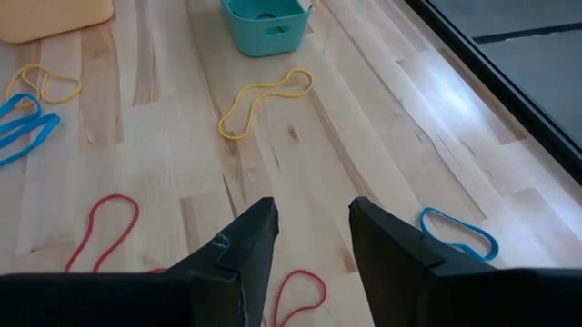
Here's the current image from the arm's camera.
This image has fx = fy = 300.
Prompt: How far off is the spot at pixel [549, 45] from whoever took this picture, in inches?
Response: Somewhere near 76.4 in.

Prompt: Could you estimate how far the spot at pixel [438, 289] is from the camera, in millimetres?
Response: Roughly 56 mm.

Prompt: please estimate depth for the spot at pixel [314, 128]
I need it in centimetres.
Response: The depth is 33.0 cm.

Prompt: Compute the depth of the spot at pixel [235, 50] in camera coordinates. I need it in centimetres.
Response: The spot at pixel [235, 50] sits about 39.1 cm away.

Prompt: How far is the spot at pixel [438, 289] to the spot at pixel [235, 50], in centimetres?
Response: The distance is about 39.0 cm.

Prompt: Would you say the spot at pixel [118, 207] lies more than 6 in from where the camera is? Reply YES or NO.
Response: YES

